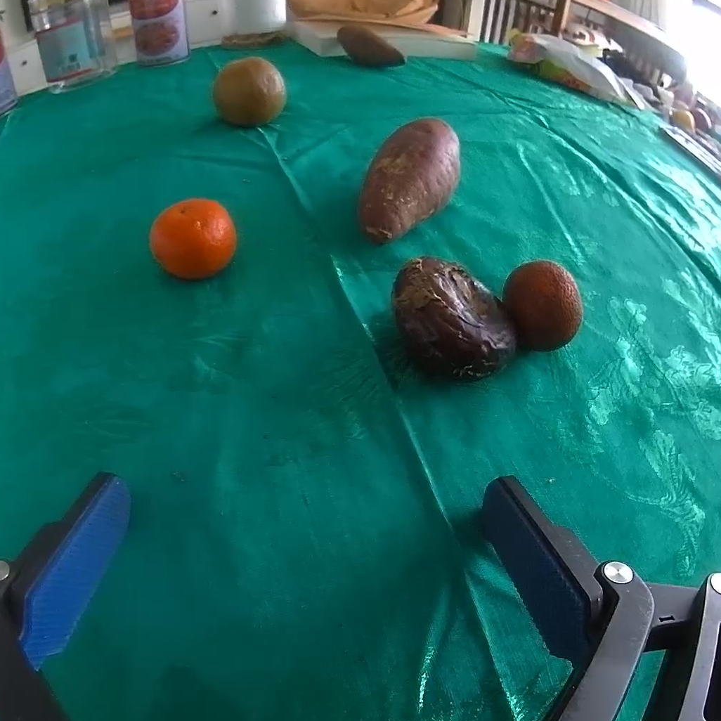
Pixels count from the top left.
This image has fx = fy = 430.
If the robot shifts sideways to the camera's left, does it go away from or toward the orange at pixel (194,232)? toward
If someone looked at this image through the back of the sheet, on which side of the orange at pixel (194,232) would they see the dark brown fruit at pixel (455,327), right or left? left
